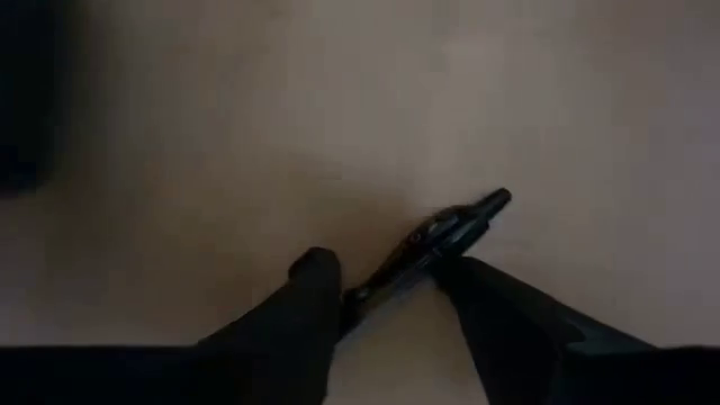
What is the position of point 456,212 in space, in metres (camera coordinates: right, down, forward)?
(0.023, 0.002, 0.091)

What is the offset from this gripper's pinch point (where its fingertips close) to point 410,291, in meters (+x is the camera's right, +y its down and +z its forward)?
(0.001, 0.002, -0.022)

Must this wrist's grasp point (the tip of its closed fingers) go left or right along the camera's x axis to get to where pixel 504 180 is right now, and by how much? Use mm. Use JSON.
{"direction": "right", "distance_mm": 26}

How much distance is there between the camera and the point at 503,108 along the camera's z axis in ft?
0.303

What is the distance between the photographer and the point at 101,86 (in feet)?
0.293

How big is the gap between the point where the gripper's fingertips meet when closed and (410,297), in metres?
0.022

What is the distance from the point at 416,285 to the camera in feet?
0.289

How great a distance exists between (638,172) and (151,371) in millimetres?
112

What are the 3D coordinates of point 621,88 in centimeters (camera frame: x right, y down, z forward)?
(6.7, -3.0, 9.3)

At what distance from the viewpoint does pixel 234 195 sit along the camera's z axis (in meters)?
0.090

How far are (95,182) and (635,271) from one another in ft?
0.454

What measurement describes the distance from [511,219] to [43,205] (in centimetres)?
11.6

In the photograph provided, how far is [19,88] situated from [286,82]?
66 millimetres

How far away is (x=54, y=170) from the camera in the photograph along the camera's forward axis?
0.089 meters

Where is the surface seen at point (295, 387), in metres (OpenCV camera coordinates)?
(-0.011, 0.031, 0.061)

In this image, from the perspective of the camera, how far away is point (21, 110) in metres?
0.089

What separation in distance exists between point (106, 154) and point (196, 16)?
41mm

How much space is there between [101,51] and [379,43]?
2.73 inches

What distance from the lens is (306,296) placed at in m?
0.075

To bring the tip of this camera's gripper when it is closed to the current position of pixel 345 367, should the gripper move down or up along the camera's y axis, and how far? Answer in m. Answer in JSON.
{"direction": "down", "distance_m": 0.020}

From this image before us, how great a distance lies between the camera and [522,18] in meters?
0.093

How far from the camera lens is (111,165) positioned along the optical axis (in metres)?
0.089
